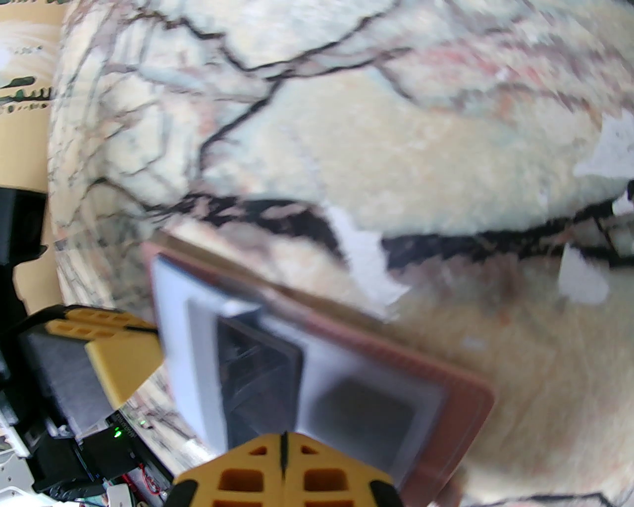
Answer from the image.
1. Where along the depth axis is the surface at (214,179), counting from the camera? Answer in cm.
Looks like 12.0 centimeters.
2. Where along the depth axis is the black card at (257,367), counting from the camera? Answer in cm.
Looks like 11.3 centimeters.
3. Where along the depth axis is the surface at (293,378), counting from the camera? Answer in cm.
Looks like 10.2 centimeters.
4. Where along the depth axis is the surface at (115,425), counting from the camera? Answer in cm.
Looks like 33.1 centimeters.
5. Where along the depth axis is the surface at (384,493), counting from the camera? Answer in cm.
Looks like 5.3 centimeters.
6. Where along the depth axis is the surface at (97,287), counting from the camera? Answer in cm.
Looks like 26.0 centimeters.
